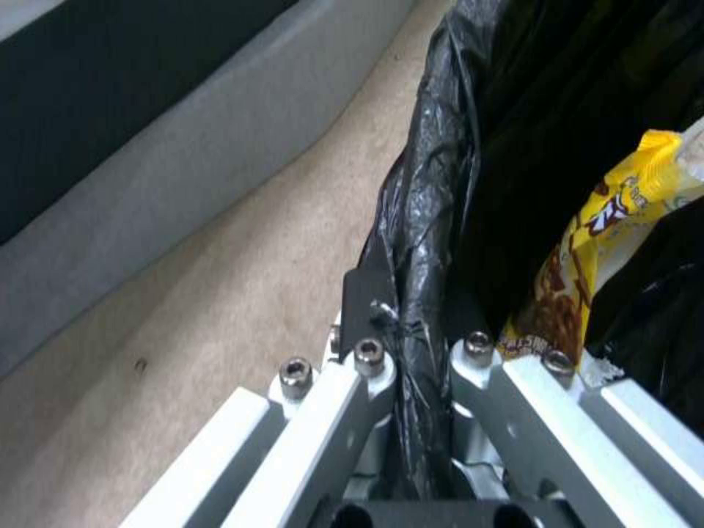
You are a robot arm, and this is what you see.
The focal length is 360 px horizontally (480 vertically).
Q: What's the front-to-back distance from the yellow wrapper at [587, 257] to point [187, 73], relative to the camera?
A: Roughly 9.7 inches.
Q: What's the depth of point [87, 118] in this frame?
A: Roughly 15.1 inches.
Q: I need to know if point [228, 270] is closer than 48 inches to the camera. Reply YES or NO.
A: YES.
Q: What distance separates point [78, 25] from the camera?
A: Roughly 13.4 inches.
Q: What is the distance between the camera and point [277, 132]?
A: Roughly 23.7 inches.
